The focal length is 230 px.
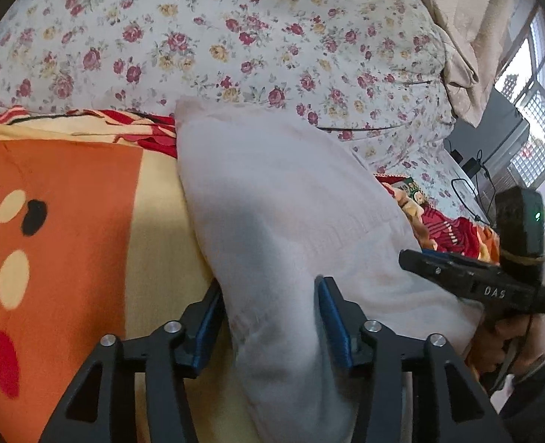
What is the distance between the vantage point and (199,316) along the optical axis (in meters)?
0.087

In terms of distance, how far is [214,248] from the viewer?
0.385 ft

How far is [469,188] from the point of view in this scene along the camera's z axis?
508 millimetres

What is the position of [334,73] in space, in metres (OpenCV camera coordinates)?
(0.106, -0.253, 0.321)

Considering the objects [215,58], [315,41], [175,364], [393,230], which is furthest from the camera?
[315,41]

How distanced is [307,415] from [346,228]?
0.121 metres

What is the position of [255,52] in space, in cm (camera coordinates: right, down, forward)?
(-2.5, -23.1, 25.0)

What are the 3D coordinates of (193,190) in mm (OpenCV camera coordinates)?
(-51, -20, 142)

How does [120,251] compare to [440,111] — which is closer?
[120,251]

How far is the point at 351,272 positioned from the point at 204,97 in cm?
25.6

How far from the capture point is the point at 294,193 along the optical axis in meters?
0.148

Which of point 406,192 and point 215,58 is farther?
point 406,192

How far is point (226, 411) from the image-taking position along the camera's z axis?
0.265 feet

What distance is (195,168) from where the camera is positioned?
5.99 inches

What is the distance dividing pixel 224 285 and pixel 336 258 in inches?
2.87

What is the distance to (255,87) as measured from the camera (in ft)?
0.883

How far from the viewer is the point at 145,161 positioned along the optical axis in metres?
0.187

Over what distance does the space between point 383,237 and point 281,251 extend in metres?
0.106

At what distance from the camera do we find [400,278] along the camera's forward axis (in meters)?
0.154

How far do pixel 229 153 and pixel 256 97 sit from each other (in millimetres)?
167

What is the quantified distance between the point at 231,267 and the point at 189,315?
32 millimetres

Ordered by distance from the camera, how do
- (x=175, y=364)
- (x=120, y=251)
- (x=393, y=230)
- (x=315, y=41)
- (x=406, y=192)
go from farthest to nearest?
1. (x=406, y=192)
2. (x=315, y=41)
3. (x=393, y=230)
4. (x=120, y=251)
5. (x=175, y=364)
